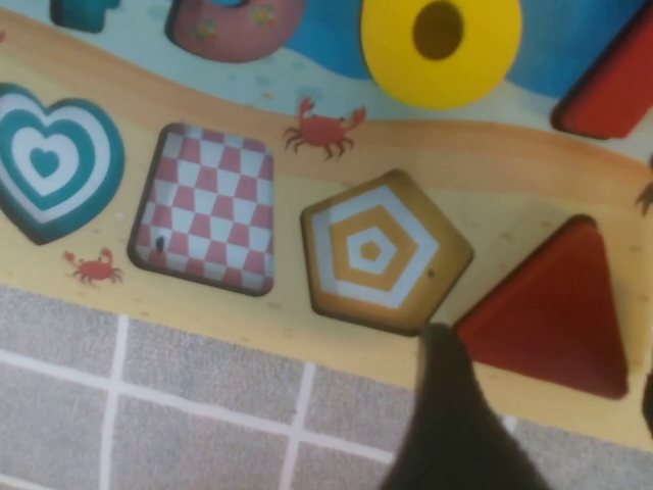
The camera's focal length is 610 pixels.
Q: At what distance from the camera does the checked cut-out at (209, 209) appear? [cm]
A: About 14.0 centimeters.
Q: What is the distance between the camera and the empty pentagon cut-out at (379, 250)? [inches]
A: About 5.3 inches.
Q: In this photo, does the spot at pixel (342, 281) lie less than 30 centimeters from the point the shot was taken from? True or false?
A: True.
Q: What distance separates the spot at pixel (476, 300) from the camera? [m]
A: About 0.133 meters.
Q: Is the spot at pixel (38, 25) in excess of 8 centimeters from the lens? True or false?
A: True.
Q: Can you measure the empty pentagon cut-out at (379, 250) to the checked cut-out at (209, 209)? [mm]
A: About 40 millimeters.
